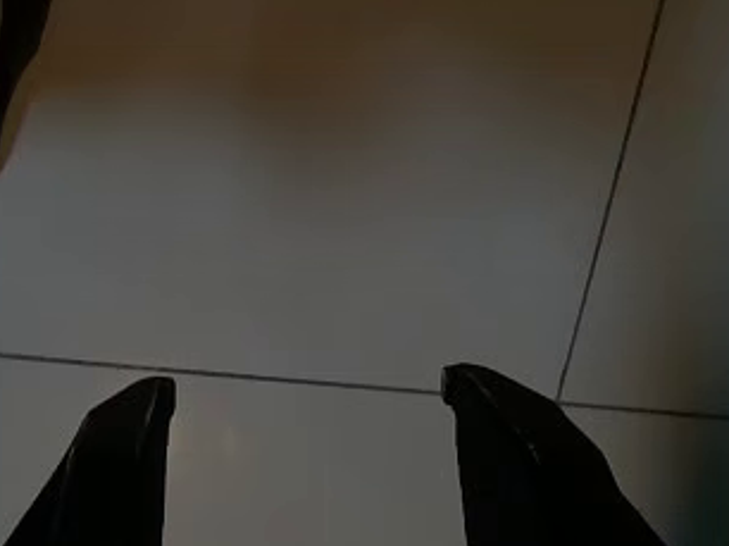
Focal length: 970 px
Between the spot at x=396, y=270 and the spot at x=15, y=56, which is at greater depth? Return JSON.

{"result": "spot at x=396, y=270"}

Could you work out the distance between the spot at x=396, y=270 and the spot at x=644, y=51? I need it in inches. Return JSON.

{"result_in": 8.4}

What's the camera's distance to the spot at x=430, y=339? I need it in inches. Return JSON.

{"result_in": 26.3}

